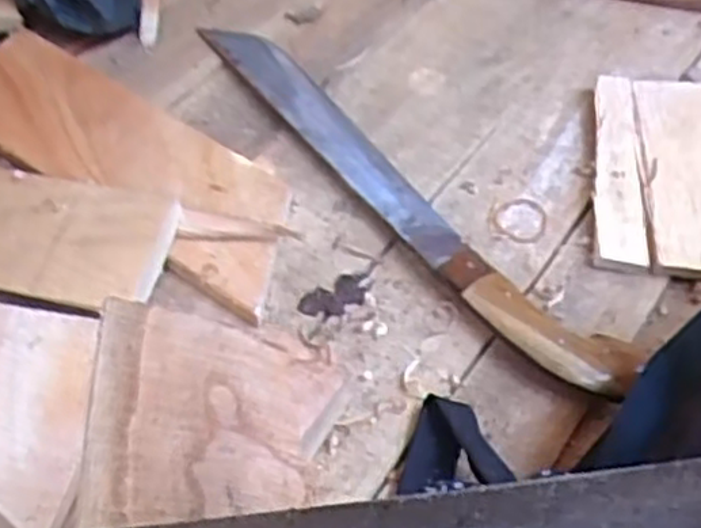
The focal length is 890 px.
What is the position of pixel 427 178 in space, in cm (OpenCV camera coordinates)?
(5.6, -6.1, 64.1)

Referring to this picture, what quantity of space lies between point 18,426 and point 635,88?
19.85 inches

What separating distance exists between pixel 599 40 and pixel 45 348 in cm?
50.6

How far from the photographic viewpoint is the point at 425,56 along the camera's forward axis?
2.395 ft

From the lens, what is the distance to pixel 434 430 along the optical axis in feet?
1.660

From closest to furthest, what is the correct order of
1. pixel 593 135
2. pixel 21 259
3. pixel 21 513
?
pixel 21 513
pixel 21 259
pixel 593 135

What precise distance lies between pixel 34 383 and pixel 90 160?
174mm

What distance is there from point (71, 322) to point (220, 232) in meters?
0.108

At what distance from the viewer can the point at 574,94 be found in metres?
0.696

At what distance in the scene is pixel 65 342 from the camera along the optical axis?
1.758 feet

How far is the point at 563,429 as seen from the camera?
528 millimetres

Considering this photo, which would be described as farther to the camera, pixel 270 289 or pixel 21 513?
pixel 270 289

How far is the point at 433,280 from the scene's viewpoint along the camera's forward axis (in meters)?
0.576

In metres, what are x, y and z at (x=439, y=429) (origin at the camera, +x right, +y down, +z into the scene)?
(0.050, 0.093, 0.504)

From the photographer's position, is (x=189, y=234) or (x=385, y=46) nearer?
(x=189, y=234)

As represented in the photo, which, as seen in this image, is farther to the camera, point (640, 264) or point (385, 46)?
point (385, 46)

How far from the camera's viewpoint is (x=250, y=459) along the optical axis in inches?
11.57

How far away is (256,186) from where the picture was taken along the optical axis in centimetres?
61.1

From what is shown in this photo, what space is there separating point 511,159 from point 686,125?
0.445ft

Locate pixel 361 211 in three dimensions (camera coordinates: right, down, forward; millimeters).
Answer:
(8, -37, 618)

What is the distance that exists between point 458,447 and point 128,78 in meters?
0.402

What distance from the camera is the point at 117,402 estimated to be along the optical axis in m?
0.291

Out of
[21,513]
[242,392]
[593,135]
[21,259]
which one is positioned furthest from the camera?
[593,135]
